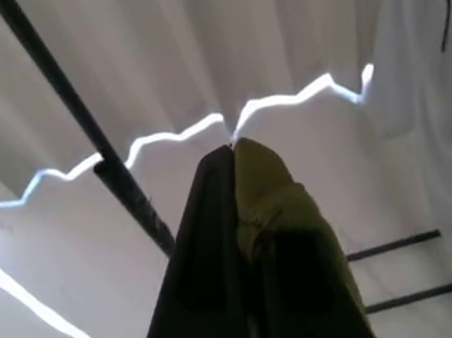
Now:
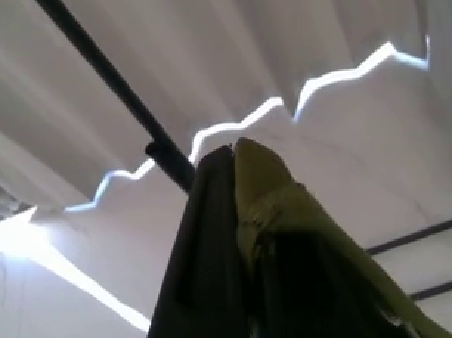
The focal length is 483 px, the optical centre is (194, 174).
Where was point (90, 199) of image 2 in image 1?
[18, 197]
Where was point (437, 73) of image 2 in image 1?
[373, 110]
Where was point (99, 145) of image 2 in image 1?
[34, 143]
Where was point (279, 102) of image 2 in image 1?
[220, 119]
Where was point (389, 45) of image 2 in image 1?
[327, 76]
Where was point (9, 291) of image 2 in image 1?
out of view
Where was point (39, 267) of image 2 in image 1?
out of view
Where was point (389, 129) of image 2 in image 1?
[319, 156]
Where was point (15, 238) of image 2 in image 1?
out of view
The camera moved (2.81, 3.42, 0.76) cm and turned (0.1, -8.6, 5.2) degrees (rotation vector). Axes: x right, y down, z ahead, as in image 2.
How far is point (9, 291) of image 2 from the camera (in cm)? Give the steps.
In image 1: out of view, so can't triangulate
Depth ≈ 174.9 cm
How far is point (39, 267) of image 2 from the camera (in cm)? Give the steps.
In image 1: out of view, so can't triangulate
Depth ≈ 173.9 cm
